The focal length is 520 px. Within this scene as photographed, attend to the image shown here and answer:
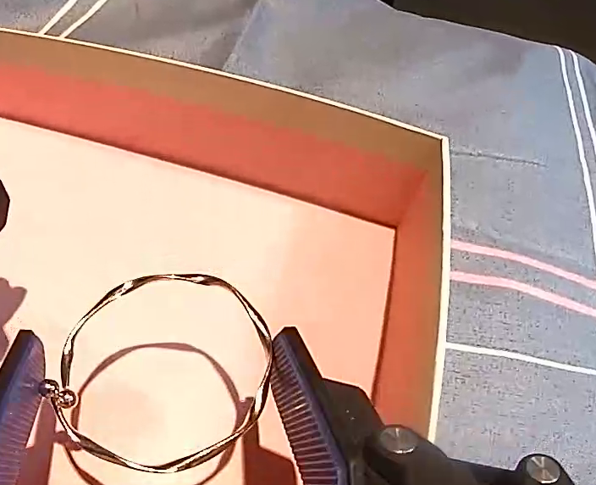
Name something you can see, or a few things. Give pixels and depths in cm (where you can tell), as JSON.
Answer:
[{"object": "pink box", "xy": [419, 250], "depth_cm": 16.8}, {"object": "wavy bangle", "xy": [169, 374]}]

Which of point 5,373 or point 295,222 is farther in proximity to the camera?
point 295,222

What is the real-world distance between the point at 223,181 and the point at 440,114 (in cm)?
12.1

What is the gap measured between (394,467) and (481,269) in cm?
14.2

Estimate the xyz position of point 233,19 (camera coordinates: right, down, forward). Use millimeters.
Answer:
(-31, -120, 263)

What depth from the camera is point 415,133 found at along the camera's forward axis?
0.567 feet

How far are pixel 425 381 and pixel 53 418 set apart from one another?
106 millimetres

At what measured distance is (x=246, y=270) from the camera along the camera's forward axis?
0.601 feet

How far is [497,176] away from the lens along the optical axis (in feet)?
0.774

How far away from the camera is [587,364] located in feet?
0.614

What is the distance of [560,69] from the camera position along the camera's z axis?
305 mm

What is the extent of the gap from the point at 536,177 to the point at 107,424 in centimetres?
22.0

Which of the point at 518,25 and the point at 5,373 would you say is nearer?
the point at 5,373

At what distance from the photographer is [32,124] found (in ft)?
0.656

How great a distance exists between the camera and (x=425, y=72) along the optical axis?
0.273 m

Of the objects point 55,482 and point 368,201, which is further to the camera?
point 368,201

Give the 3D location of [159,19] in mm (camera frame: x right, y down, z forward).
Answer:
(-71, -121, 258)

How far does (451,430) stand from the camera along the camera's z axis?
161 millimetres
